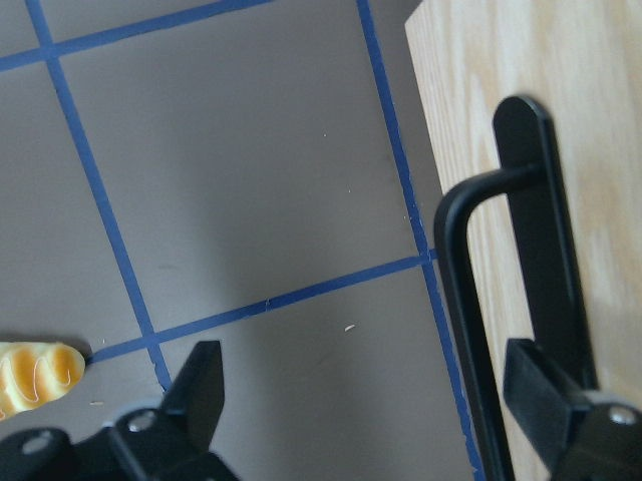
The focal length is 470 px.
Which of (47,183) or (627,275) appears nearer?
(627,275)

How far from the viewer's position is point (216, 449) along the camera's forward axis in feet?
1.32

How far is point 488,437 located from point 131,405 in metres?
0.33

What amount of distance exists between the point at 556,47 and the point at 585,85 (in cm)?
1.8

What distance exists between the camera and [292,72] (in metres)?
0.37

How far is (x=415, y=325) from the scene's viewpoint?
407 millimetres

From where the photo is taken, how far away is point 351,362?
0.41 meters

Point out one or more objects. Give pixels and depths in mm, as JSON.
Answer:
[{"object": "black handle", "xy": [471, 302], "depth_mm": 142}]

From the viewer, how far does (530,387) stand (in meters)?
0.13

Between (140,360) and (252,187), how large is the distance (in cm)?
16.9

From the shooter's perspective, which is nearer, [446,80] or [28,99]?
[446,80]

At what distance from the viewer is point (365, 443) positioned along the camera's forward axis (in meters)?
0.42

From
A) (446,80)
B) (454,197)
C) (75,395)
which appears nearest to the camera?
(454,197)

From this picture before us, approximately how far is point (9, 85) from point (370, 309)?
0.33 metres

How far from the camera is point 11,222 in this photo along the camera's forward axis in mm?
361

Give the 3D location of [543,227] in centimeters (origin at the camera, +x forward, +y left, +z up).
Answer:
(17.8, -8.1, 0.4)

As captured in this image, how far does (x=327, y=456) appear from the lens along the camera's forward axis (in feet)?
1.36

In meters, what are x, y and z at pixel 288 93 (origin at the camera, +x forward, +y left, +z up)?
(0.372, 0.032, 0.115)
